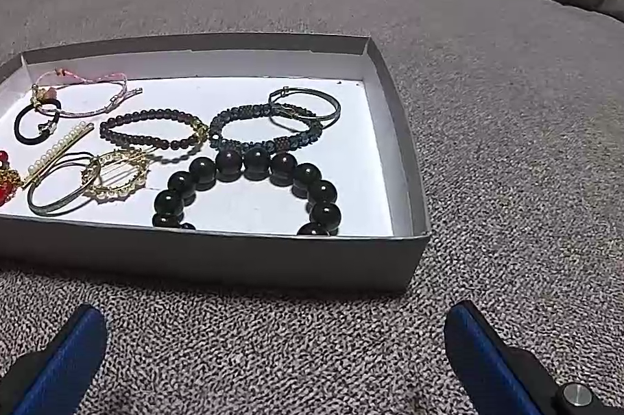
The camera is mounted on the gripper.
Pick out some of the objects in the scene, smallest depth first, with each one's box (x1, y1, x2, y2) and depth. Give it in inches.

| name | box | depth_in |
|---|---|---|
| black bead bracelet | [152, 145, 341, 236] | 8.5 |
| black bead bracelet | [208, 102, 324, 154] | 9.8 |
| black bead bracelet | [99, 109, 208, 150] | 9.9 |
| pink string bracelet | [32, 68, 143, 118] | 11.6 |

